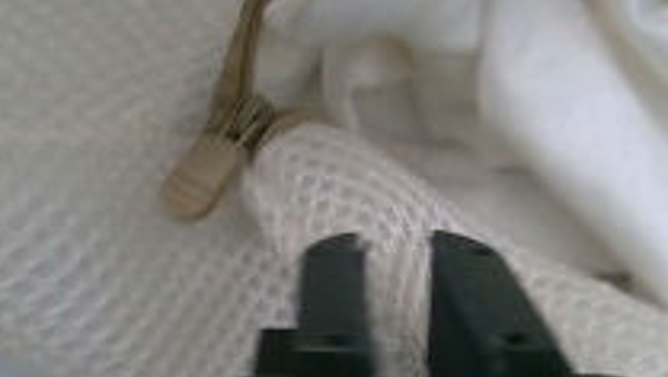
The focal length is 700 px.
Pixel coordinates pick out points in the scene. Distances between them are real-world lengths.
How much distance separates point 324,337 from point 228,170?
46 mm

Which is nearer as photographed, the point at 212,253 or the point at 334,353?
the point at 334,353

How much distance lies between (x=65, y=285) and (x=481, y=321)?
58 millimetres

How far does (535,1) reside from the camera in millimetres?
136

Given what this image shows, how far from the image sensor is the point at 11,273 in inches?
3.71

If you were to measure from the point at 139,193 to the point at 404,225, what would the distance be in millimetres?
41

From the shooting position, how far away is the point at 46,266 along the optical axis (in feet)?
0.32

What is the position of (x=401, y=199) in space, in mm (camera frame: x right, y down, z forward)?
(10, 2, 104)

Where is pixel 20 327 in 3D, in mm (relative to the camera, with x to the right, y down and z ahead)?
(-45, 20, 97)

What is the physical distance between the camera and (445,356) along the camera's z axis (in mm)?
85

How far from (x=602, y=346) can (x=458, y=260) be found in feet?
0.10

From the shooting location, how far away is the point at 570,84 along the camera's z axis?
127 mm

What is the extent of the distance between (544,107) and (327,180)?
4.4 cm

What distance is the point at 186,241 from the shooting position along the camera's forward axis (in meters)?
0.11

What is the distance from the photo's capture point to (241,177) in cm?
11.6

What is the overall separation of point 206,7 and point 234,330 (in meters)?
0.05

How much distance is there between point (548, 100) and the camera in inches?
4.89

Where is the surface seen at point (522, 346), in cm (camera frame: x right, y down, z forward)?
(2.0, 1.7, 7.2)

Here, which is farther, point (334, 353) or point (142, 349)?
point (142, 349)

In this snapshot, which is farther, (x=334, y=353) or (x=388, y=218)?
(x=388, y=218)

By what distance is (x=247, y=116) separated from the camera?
0.384 ft
